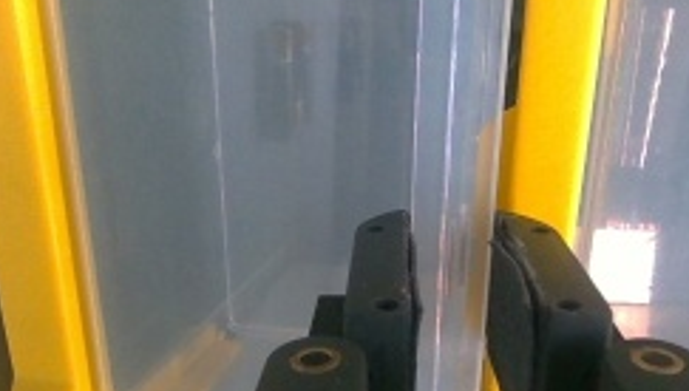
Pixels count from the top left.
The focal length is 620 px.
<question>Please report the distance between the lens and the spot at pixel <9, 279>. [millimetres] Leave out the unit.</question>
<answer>124</answer>
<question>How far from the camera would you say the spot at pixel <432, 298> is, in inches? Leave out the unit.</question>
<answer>3.5</answer>
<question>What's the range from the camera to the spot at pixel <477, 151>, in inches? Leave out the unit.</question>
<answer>3.3</answer>
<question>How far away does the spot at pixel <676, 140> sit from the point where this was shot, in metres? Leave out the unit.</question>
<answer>0.184</answer>
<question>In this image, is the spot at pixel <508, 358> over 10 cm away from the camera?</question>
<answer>Nope</answer>
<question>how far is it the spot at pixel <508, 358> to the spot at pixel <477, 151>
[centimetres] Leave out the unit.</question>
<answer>2.8</answer>
